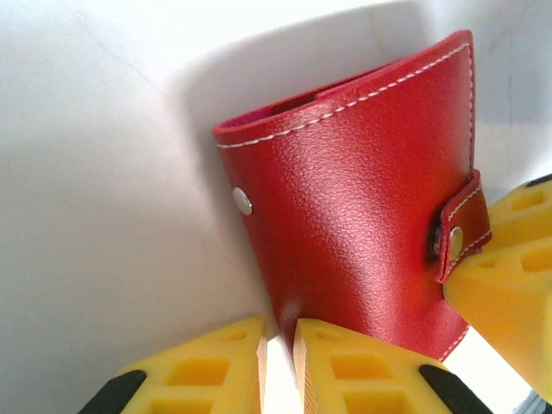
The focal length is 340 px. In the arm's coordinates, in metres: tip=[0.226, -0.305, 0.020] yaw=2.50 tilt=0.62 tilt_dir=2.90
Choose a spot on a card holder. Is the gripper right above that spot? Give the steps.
Card holder: pixel (362, 198)
Going straight down, the gripper lands at: (282, 332)
Gap right in the image ≈ 0.013 m
Gap up in the image ≈ 0.039 m
Image right, in the arm's axes = (cos(yaw), sin(yaw)) = (cos(2.50), sin(2.50)) = (-0.801, 0.598)
Image up, in the arm's axes = (-sin(yaw), cos(yaw)) = (-0.598, -0.801)
Move = gap right · image right + gap up · image up = 0.013 · (-0.801, 0.598) + 0.039 · (-0.598, -0.801) = (-0.034, -0.023) m
New position = tip + move = (0.226, -0.305) + (-0.034, -0.023) = (0.192, -0.328) m
Length of the move = √((-0.034)² + (-0.023)²) = 0.041 m
Lined up (within 0.02 m)? 0.041 ≥ 0.02, so no
